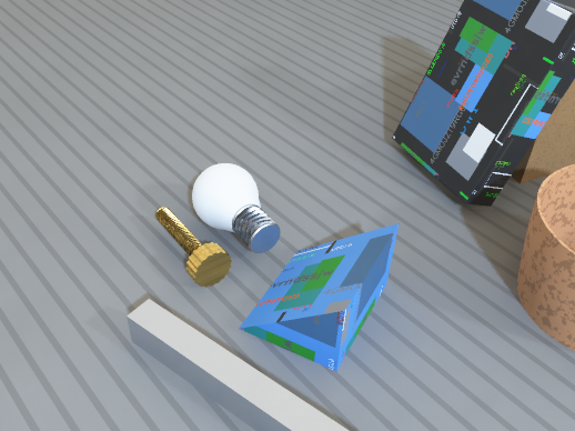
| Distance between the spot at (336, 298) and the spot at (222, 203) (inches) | 3.2 in |
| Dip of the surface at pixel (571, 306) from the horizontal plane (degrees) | 84° |
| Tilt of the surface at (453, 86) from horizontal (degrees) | 67° |
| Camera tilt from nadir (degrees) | 51° |
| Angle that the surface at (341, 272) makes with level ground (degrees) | 39° |
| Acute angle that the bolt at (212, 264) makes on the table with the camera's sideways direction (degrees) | 54° |
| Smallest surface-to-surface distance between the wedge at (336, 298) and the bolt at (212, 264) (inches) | 0.8 in |
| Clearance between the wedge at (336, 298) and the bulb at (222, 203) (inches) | 0.5 in |
